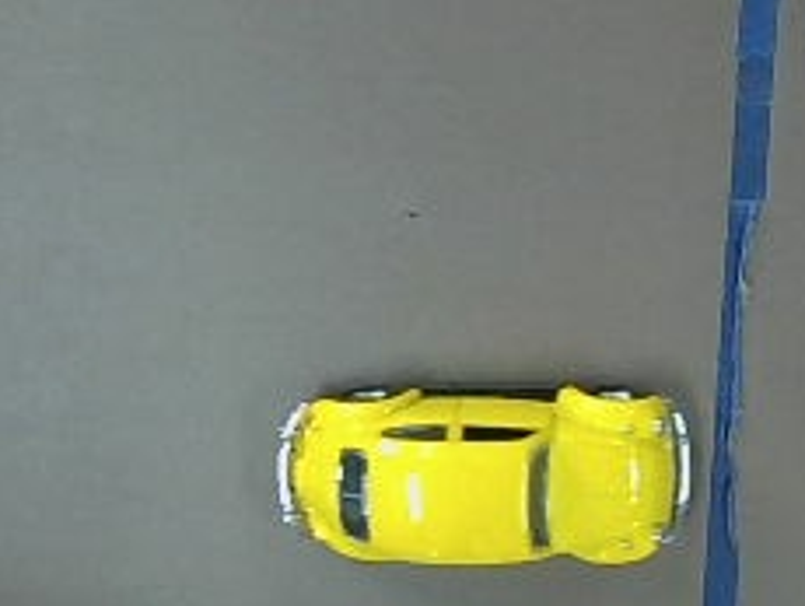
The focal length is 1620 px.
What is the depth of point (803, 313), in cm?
45.9
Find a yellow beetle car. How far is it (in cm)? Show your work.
Location: (477, 478)
Edge pixels: (278, 480), (687, 473)
Apparent span = √((687 − 278)² + (480 − 473)²) = 409 px
True span ≈ 11.5 cm
Depth = focal length × true span ÷ apparent span = 1620 × 11.5 ÷ 409 = 45.6 cm
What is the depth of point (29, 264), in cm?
45.4
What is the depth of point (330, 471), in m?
0.436
